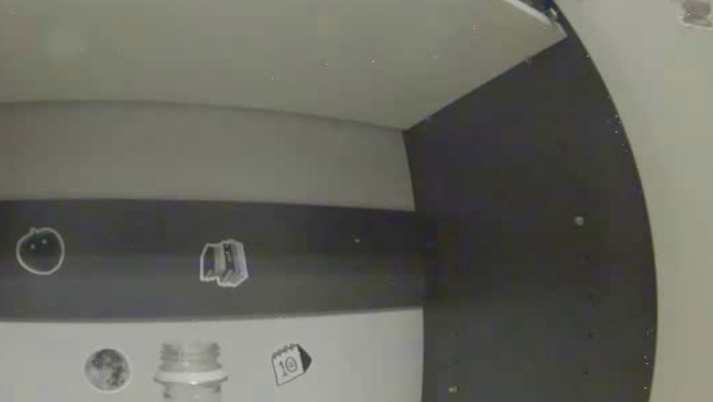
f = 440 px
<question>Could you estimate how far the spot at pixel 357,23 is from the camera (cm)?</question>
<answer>33.6 cm</answer>
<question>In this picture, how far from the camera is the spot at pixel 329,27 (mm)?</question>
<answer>336 mm</answer>
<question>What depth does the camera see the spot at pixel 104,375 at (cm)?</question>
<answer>30.0 cm</answer>
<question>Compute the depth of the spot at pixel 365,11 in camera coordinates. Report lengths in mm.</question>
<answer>320 mm</answer>
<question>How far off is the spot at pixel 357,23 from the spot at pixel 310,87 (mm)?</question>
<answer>115 mm</answer>
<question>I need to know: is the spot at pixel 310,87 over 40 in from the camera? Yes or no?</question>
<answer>no</answer>
